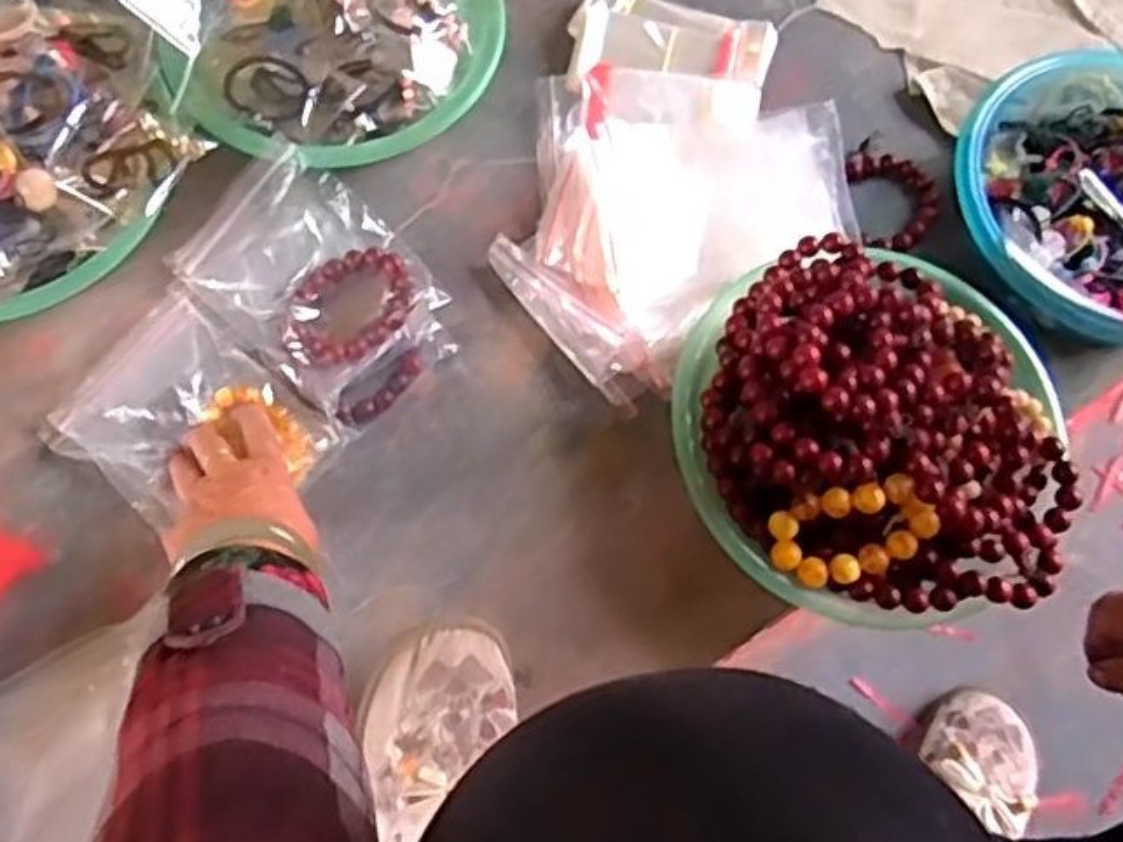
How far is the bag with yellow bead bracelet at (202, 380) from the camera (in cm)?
64.1
